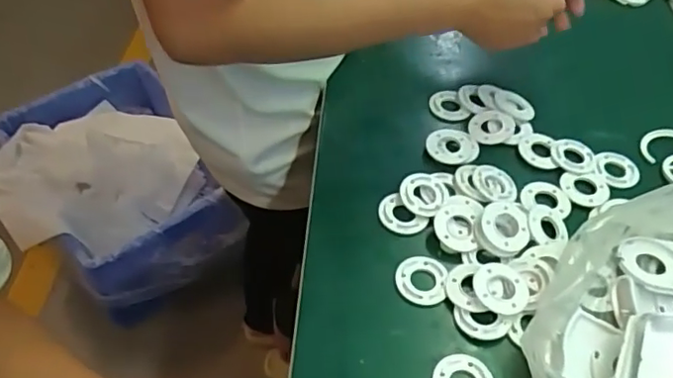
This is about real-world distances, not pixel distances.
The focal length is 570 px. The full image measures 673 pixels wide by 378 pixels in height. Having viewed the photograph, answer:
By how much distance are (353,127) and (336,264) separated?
0.581ft

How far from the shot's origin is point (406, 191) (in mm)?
520

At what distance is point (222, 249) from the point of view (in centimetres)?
130.7

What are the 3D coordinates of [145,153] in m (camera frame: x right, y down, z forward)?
(-0.432, -0.080, 1.294)

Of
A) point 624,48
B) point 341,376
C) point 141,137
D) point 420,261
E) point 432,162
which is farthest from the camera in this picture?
point 141,137

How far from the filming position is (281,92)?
0.613 metres

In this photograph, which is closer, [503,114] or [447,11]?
[447,11]

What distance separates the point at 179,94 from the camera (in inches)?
23.43

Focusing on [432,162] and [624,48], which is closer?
[432,162]

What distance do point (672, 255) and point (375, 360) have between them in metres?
0.271

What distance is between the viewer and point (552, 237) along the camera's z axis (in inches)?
19.71

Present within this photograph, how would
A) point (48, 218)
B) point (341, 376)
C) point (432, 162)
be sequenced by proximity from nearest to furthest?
point (341, 376)
point (432, 162)
point (48, 218)

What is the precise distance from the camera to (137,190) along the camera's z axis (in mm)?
1343

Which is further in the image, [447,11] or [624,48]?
[624,48]

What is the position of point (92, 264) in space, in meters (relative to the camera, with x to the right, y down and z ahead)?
(-0.487, 0.151, 1.138)

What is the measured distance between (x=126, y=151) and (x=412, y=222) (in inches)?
37.25

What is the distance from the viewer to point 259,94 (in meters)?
0.605

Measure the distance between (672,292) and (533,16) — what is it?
0.263m

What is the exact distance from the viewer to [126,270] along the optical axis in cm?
118.8

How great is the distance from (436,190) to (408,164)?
0.148 feet

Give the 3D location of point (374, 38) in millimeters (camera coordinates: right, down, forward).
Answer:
(33, -131, 494)

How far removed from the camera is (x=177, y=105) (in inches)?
23.98

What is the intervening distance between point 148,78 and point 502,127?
1200 mm
